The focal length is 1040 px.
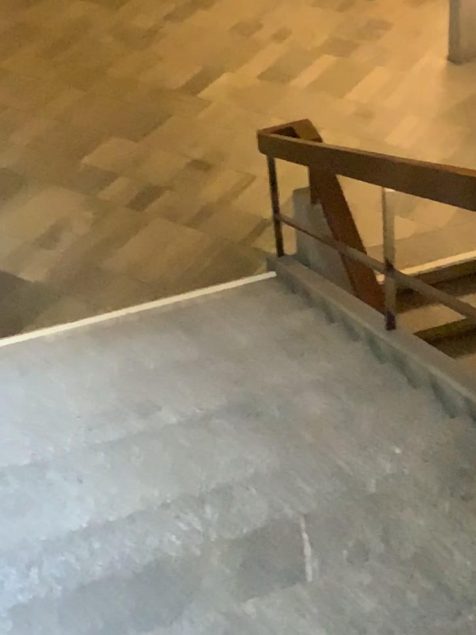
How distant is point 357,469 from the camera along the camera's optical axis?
3.35 metres

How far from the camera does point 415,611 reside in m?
2.50

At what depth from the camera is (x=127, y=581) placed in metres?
2.94

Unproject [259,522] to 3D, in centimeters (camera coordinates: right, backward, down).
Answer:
(7, -312, 61)

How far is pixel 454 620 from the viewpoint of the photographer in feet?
7.95

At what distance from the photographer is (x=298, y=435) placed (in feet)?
12.3

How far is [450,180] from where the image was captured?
115 inches

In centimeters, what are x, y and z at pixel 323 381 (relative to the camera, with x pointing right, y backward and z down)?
(35, -424, 26)

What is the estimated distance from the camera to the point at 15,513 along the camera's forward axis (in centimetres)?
357

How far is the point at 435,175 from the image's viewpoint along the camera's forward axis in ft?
9.86

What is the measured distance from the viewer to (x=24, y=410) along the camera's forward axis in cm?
463
